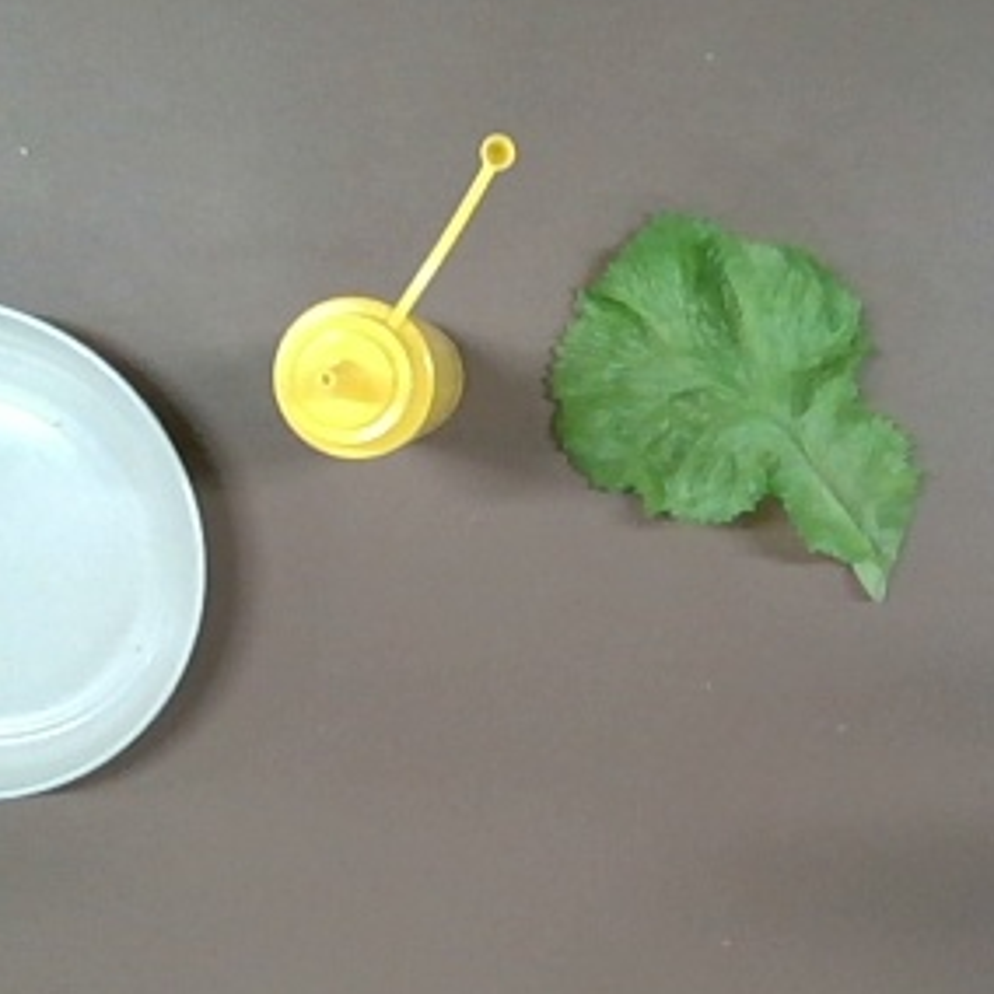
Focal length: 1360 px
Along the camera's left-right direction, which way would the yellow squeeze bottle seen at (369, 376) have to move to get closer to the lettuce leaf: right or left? right
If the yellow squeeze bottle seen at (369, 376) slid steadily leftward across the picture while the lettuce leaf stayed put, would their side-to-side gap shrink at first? no
